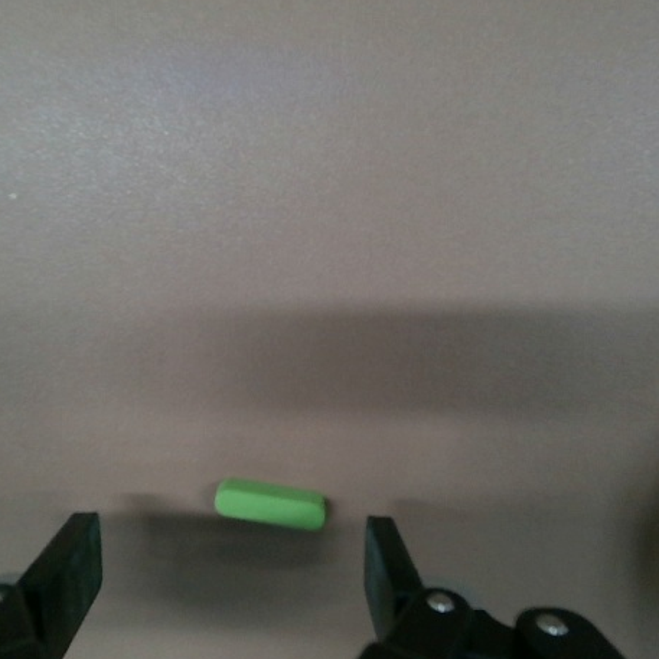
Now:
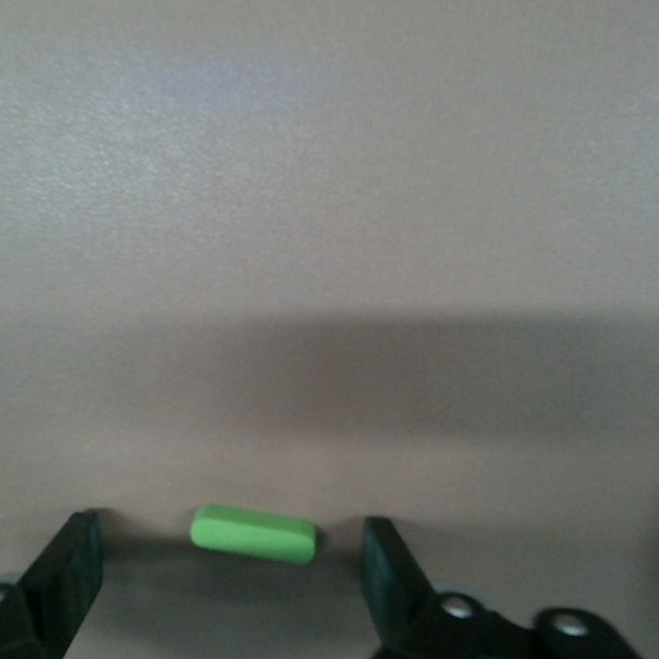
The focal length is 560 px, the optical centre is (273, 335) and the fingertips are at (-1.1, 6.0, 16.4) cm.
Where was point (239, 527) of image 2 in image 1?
[257, 498]
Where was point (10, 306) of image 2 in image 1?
[52, 301]
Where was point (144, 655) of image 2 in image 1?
[171, 613]
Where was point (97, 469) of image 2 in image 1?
[129, 447]
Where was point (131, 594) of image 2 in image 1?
[160, 559]
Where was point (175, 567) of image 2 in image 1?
[200, 533]
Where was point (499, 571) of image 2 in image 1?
[486, 538]
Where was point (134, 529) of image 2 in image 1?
[163, 501]
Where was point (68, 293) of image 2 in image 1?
[105, 290]
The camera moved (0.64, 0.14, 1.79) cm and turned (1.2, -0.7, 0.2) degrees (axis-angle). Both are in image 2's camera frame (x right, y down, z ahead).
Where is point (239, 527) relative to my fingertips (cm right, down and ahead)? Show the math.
In image 1: (257, 498)
Lens distortion: small
Without the rotation = (257, 498) rotated by (-1.2, 0.7, -0.2) degrees = (264, 511)
Shift in x = 264 - 239 = 25 px
Pixels from centre = 264 - 273 = -9 px
Depth = (focal length * move right - pixels from centre * move ahead) / shift = (560 * 0.64 - (-9) * 1.79) / 25 = (358.4 - (-16.11)) / 25 = 374.51 / 25 = 15.0 cm
Right of the camera = (x - centre x) * depth / focal length = (239 - 273) * 15.0 / 560 = -0.9 cm
Down from the camera = (y - centre y) * depth / focal length = (527 - 335) * 15.0 / 560 = 5.1 cm
From the fingertips = (right, down, depth) - fingertips = (-0.9, 5.1, 15.0) - (-1.1, 6.0, 16.4) = (0.2, -0.9, -1.4) cm
Would closing now pinch that exact spot? yes
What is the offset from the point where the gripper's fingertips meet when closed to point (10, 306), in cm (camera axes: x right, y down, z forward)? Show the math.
In image 1: (52, 301)
Lens distortion: small
Without the rotation = (52, 301) rotated by (-1.2, 0.7, -0.2) degrees = (60, 314)
Shift in x = 60 - 10 = 50 px
Pixels from centre = 60 - 273 = -213 px
Depth = (focal length * move right - pixels from centre * move ahead) / shift = (560 * 0.64 - (-213) * 1.79) / 50 = (358.4 - (-381.27)) / 50 = 739.67 / 50 = 14.8 cm
Right of the camera = (x - centre x) * depth / focal length = (10 - 273) * 14.8 / 560 = -7.0 cm
Down from the camera = (y - centre y) * depth / focal length = (306 - 335) * 14.8 / 560 = -0.8 cm
From the fingertips = (right, down, depth) - fingertips = (-7.0, -0.8, 14.8) - (-1.1, 6.0, 16.4) = (-5.9, -6.8, -1.6) cm
Would closing now pinch that exact spot? no
